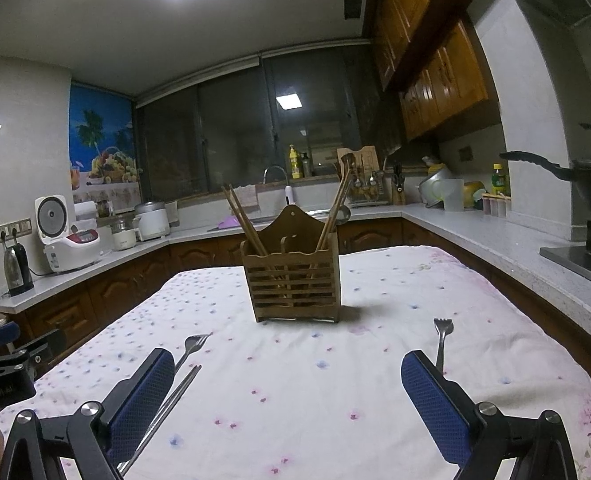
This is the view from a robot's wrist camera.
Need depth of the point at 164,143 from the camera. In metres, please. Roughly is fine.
2.30 metres
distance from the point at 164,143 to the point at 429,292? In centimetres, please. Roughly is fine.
259 centimetres
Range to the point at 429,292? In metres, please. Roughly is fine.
0.46 metres
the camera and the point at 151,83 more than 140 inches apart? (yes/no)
no
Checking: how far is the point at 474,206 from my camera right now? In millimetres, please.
1210 millimetres
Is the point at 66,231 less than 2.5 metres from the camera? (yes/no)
yes
